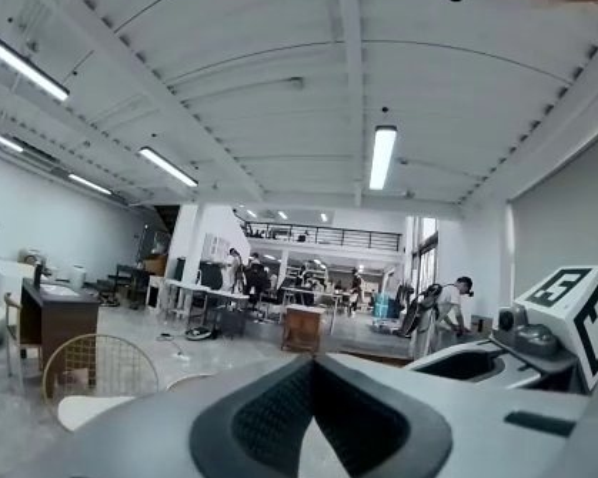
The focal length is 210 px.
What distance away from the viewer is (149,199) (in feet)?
16.000

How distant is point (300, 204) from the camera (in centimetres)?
415.1

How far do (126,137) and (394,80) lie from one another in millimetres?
3833

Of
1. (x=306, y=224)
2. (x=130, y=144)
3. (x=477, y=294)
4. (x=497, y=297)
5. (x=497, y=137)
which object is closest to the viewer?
(x=497, y=137)

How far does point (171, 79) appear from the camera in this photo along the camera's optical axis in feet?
5.724

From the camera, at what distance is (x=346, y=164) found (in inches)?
118.49

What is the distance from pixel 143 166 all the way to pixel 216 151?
202.6 cm

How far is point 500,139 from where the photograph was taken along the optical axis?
168.9cm

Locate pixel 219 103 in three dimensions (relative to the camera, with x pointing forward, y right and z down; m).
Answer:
(2.111, -0.899, -1.511)

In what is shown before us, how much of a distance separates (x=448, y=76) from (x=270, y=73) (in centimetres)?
153.8

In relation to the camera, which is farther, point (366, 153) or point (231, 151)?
point (231, 151)

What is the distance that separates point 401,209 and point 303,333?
2.811 meters

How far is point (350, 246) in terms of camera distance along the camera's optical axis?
17.294 feet

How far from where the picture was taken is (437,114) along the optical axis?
5.670 feet

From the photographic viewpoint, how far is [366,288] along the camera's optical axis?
17.304ft

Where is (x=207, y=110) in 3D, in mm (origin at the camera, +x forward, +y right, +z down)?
(2231, -1082, -1513)

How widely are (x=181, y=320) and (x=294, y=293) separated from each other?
2.468 metres

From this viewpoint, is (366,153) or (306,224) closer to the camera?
(366,153)

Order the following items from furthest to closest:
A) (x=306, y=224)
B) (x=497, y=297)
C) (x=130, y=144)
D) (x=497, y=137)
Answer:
1. (x=306, y=224)
2. (x=130, y=144)
3. (x=497, y=297)
4. (x=497, y=137)

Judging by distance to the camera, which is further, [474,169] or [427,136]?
[474,169]

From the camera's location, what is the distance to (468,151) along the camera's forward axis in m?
2.065

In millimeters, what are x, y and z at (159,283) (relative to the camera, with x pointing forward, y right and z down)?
(4123, -3012, 924)

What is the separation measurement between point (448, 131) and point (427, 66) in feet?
2.902
